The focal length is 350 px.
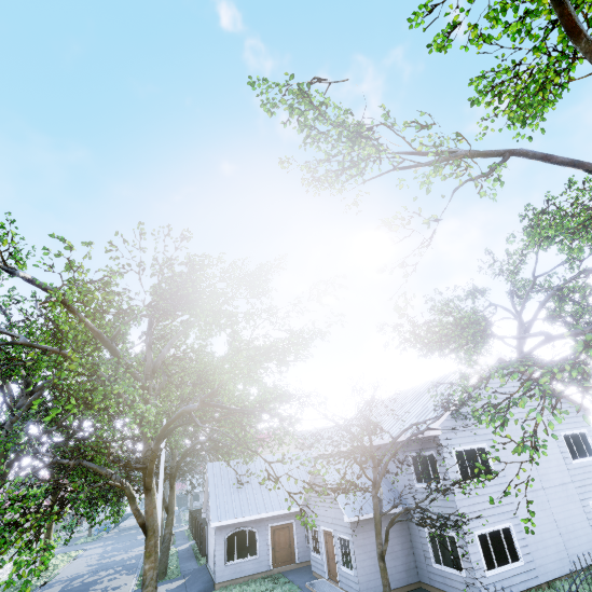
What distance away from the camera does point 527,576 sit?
522 inches

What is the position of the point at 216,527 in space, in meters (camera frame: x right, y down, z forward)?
(-4.64, 13.70, 21.16)

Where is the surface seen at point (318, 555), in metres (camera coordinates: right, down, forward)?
(1.31, 14.01, 19.00)

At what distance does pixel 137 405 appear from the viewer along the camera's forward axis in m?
10.3

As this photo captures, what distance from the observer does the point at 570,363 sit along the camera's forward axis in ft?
18.4

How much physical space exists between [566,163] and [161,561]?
31.5 metres

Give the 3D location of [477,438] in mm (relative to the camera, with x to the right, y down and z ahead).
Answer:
(8237, 6395, 15311)

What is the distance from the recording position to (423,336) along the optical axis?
11.7 meters

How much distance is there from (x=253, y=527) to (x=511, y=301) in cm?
3180

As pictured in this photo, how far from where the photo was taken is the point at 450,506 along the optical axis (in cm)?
1398

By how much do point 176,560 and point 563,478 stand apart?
96.4 feet

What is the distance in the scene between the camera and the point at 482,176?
8.00 metres

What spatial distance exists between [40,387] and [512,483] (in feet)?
102

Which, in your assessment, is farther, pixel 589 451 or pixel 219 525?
pixel 219 525

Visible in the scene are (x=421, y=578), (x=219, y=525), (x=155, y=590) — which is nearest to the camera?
(x=155, y=590)

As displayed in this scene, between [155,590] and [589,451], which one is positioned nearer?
[155,590]

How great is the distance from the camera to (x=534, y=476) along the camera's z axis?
15.3 m

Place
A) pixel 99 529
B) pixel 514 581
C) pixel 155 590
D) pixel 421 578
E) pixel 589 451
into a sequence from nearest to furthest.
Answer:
pixel 155 590
pixel 514 581
pixel 421 578
pixel 589 451
pixel 99 529

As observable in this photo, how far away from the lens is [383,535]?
16.0 meters

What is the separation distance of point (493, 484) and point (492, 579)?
129 inches

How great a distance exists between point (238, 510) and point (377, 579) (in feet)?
31.9

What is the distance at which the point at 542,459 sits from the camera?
15.9 m
